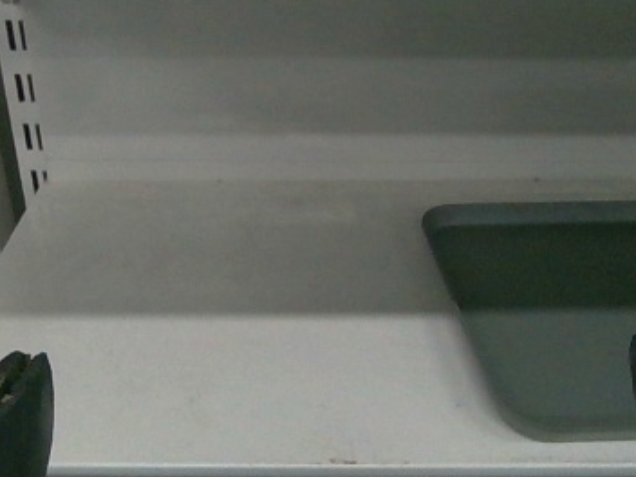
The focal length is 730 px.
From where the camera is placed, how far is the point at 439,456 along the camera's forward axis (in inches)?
16.24

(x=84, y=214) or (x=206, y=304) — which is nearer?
(x=206, y=304)

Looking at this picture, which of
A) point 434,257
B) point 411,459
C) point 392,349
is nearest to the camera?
point 411,459

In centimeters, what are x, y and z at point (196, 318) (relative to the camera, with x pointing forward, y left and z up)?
(50.9, 8.5, -5.6)

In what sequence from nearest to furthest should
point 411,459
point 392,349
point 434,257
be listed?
point 411,459 < point 392,349 < point 434,257

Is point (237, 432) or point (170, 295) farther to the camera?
point (170, 295)

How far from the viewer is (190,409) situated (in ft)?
1.430

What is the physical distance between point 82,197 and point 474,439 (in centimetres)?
40.4

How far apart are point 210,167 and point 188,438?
31.8 centimetres

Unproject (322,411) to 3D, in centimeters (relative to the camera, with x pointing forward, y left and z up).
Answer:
(43.8, -0.2, -10.1)

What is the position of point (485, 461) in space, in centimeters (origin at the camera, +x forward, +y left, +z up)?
(41.0, -9.0, -12.1)

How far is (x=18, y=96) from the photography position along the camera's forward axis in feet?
2.041

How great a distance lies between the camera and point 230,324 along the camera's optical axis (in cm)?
50.7

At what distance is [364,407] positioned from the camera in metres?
0.442

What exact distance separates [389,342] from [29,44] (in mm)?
388

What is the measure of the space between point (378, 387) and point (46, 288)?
0.254 meters

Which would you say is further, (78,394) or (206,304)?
(206,304)

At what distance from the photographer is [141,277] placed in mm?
551

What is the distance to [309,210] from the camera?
0.642m

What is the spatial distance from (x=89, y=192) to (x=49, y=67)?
0.379 feet

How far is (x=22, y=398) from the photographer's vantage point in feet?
0.301

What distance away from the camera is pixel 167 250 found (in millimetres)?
582

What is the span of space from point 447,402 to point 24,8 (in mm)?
450
